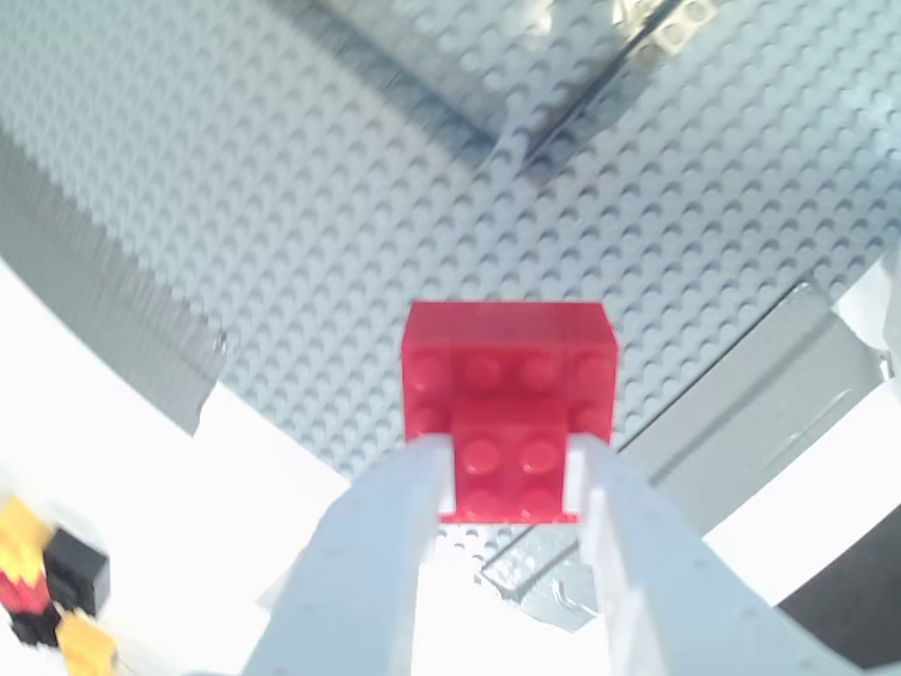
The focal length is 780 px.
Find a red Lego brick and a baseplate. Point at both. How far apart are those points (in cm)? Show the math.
Red Lego brick: at (508, 379), depth: about 11.8 cm
Baseplate: at (258, 175), depth: about 21.5 cm
Difference in the image plane: about 8.7 cm
Depth difference = 21.5 - 11.8 = 9.7 cm
Straight-line distance = sqrt(difference in the image plane^2 + depth difference^2) = sqrt(8.7^2 + 9.7^2) = 13.0 cm
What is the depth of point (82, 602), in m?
0.29
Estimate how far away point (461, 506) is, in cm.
11.5
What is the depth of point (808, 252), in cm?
20.1
